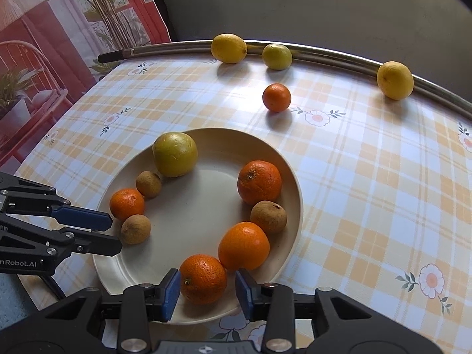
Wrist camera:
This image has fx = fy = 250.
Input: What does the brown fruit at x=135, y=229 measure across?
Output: 0.028 m
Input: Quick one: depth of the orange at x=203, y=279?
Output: 0.143 m
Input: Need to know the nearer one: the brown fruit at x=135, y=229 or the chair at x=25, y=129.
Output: The brown fruit
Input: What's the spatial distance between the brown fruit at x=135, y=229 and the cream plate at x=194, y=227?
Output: 0.054 m
